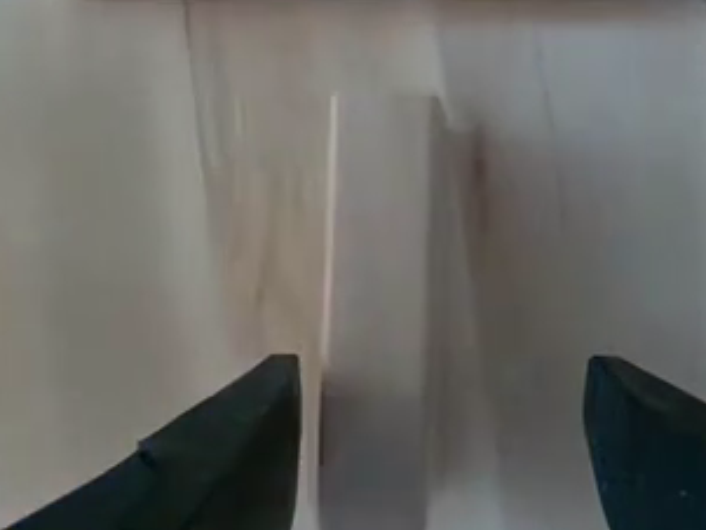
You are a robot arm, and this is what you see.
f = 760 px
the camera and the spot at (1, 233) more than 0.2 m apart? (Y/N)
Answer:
N
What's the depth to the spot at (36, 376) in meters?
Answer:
Maybe 0.140 m.
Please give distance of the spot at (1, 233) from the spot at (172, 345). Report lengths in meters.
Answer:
They're about 0.039 m apart.
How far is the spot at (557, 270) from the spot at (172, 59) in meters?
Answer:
Close to 0.077 m.
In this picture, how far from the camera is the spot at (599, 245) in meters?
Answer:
It's about 0.122 m away.
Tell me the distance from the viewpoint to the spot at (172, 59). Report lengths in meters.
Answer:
It's 0.137 m away.
